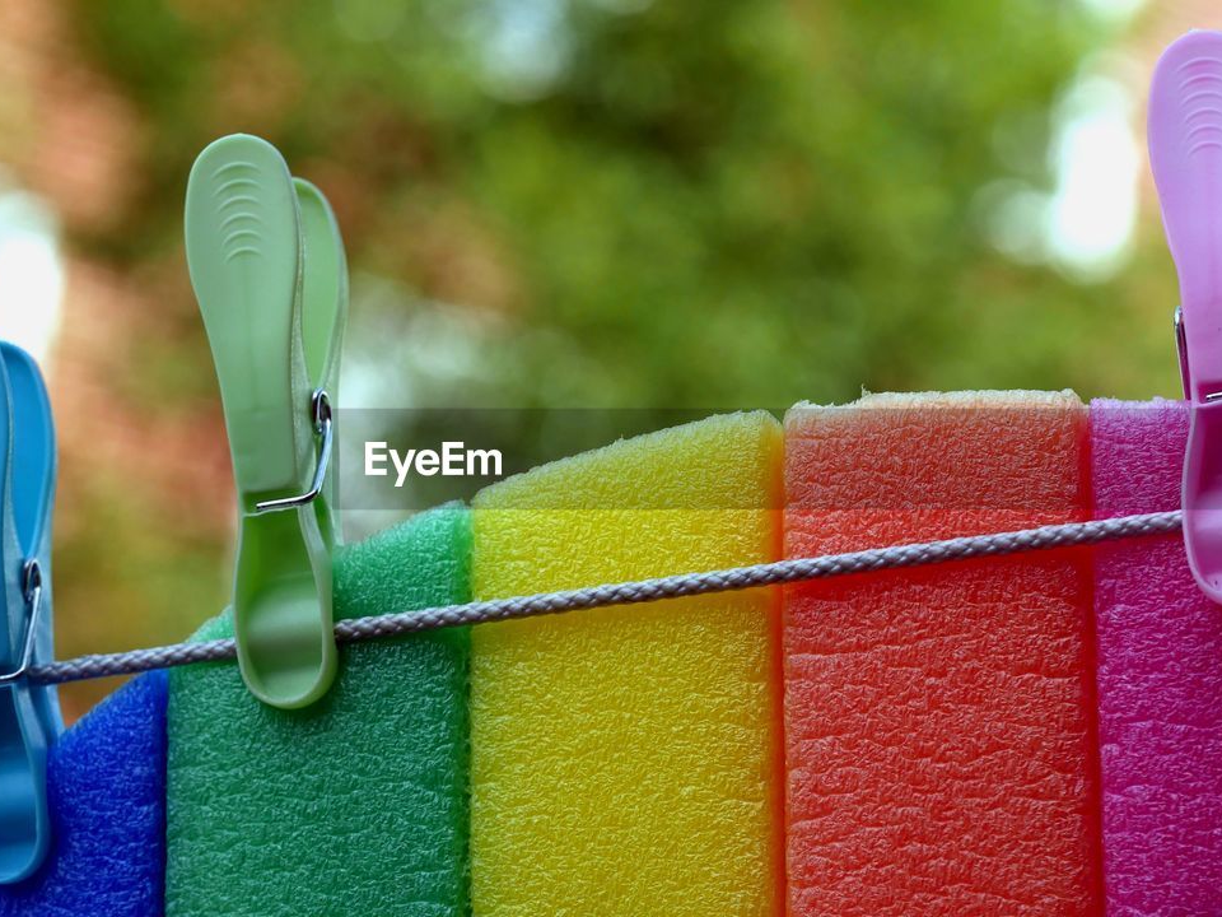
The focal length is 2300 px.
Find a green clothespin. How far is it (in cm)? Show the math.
Location: (274, 399)
Edge pixels: (255, 139), (293, 707)
Apparent size = √((293 − 255)² + (707 − 139)²) = 569 px
Actual size ≈ 7.5 cm
Distance from the camera = focal length × actual size ÷ apparent size = 2300 × 7.5 ÷ 569 = 30.3 cm
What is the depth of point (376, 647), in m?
0.303
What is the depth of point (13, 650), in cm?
31.0
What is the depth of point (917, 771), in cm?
28.6
